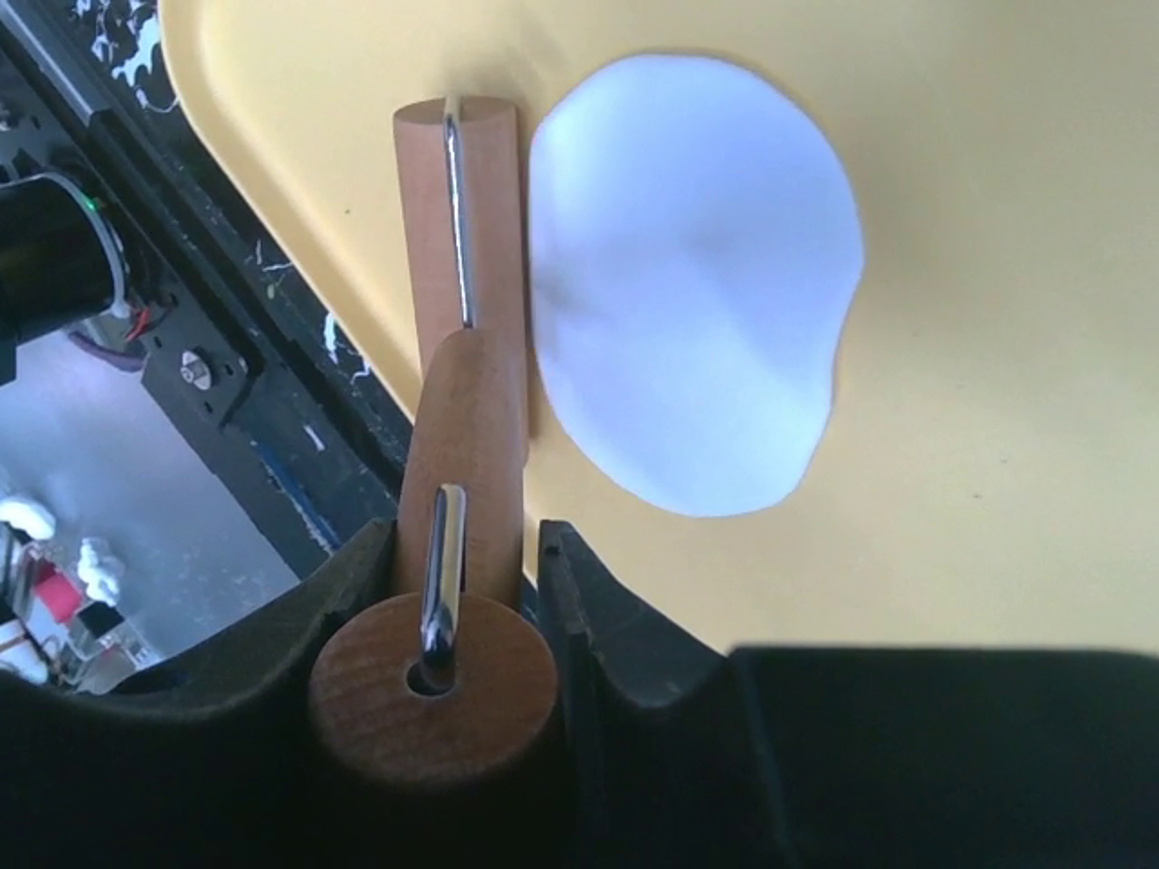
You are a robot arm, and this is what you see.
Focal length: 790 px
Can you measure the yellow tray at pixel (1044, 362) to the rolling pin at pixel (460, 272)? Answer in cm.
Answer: 13.0 cm
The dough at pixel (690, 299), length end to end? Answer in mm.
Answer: 118 mm
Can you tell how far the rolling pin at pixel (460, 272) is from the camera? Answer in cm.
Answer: 20.1 cm
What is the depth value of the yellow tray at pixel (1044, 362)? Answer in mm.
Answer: 152 mm
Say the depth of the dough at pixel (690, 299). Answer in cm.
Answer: 18.9 cm
